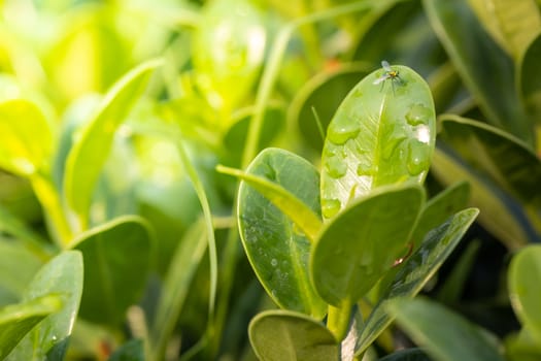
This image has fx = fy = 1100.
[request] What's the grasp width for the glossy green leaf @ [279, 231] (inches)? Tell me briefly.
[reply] Something like 0.6 in.
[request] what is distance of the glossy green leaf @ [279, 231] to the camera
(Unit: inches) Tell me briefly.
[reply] About 8.3 in from the camera.
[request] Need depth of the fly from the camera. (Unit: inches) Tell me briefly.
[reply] Depth: 7.8 in.
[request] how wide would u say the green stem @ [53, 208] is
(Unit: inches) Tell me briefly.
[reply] I'd put it at 0.2 in.
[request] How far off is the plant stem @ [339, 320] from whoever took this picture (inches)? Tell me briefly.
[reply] Roughly 8.0 in.
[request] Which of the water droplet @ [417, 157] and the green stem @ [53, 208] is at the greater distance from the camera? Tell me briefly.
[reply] I'd go with the green stem.
